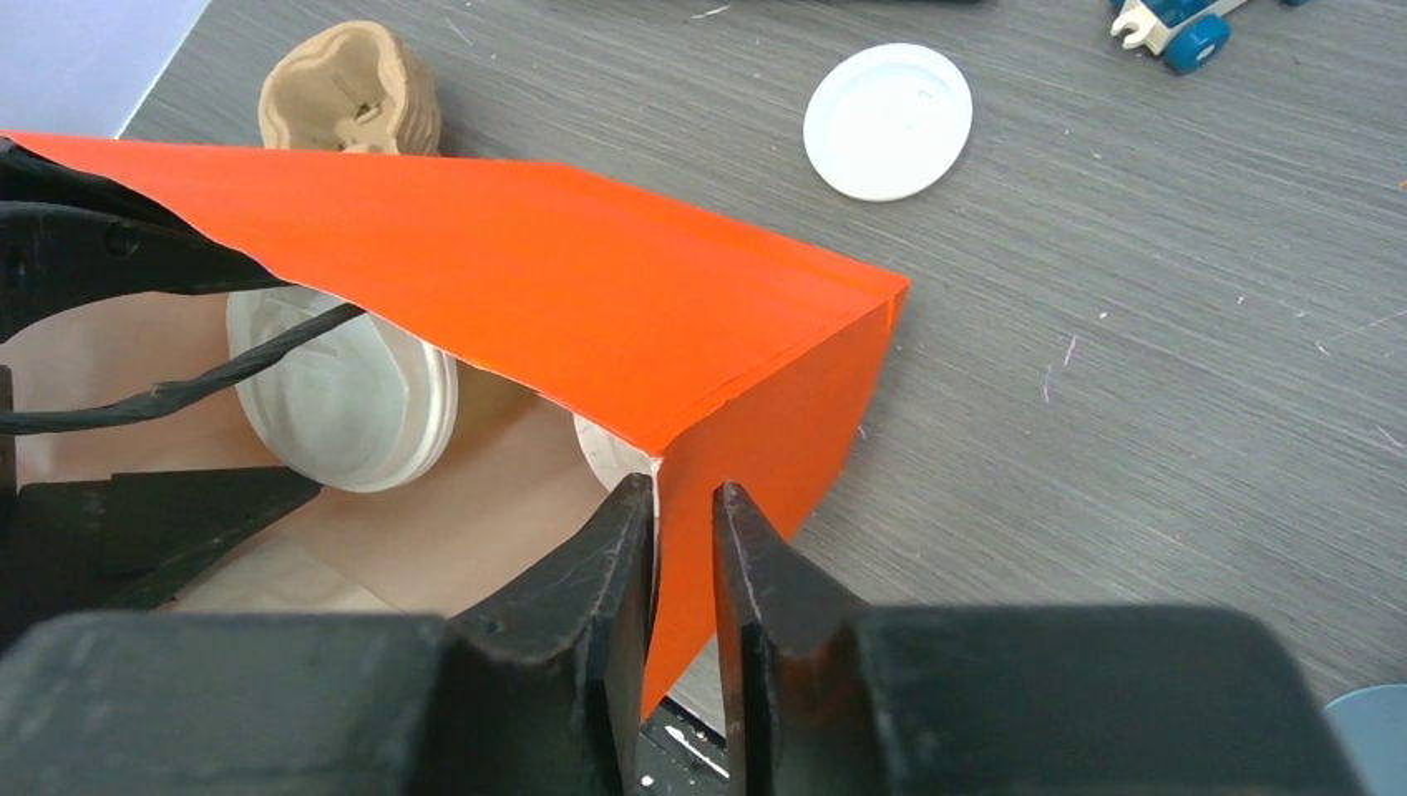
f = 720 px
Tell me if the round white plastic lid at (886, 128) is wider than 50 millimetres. Yes
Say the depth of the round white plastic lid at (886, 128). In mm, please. About 405 millimetres
